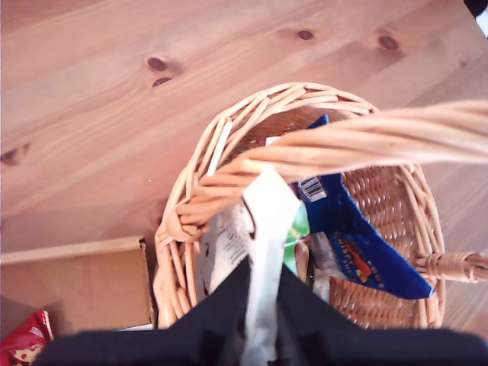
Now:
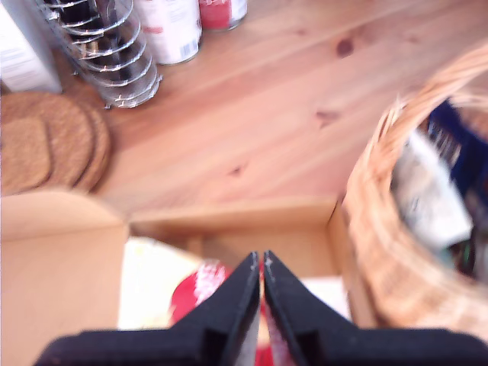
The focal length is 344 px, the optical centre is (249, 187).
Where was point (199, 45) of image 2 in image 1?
out of view
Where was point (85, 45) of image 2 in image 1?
out of view
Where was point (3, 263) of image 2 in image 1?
out of view
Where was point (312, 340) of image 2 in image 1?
on the gripper
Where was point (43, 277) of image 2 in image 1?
out of view
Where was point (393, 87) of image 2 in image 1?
[261, 30]
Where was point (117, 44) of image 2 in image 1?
out of view
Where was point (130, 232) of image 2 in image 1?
out of view
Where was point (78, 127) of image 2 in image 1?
out of view
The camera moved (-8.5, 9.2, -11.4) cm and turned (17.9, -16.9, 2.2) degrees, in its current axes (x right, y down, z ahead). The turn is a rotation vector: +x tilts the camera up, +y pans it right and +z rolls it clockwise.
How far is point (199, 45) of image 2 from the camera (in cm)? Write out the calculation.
Same point in image 1: out of view, so can't triangulate
Estimated depth ~ 52.1 cm
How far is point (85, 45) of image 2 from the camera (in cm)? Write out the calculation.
Same point in image 1: out of view, so can't triangulate
Estimated depth ~ 39.8 cm
